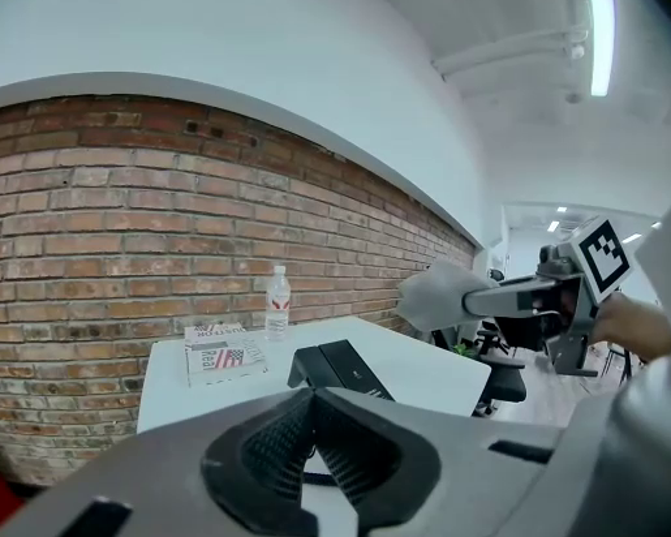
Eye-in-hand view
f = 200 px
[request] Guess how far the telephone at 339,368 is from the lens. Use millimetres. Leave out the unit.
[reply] 306
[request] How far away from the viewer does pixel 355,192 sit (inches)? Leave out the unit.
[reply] 34.7
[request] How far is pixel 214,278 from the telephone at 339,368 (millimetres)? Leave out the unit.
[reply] 446
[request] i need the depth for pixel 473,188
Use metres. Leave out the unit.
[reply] 1.805
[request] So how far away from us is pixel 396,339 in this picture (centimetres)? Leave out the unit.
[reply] 68.3
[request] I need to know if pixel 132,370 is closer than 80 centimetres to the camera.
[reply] yes
